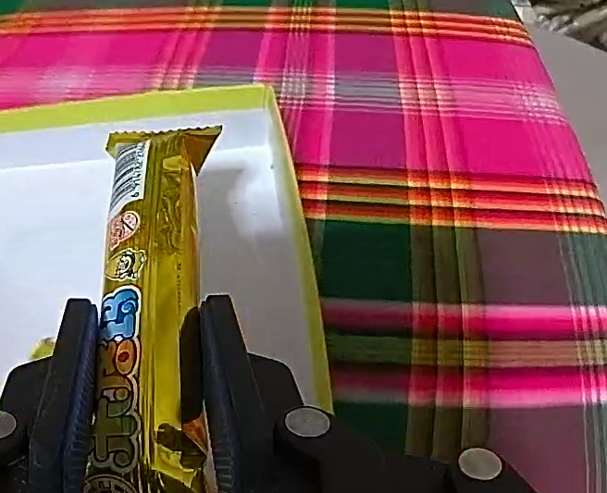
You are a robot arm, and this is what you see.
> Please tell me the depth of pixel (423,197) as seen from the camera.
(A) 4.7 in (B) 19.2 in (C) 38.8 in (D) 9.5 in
D
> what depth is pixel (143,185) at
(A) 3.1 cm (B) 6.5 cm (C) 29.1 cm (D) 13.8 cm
D
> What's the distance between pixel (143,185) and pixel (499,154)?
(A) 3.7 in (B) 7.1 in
B
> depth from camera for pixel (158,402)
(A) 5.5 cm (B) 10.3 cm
B
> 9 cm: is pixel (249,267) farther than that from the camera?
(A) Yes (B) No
A
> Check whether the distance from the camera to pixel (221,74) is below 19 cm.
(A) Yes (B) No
B
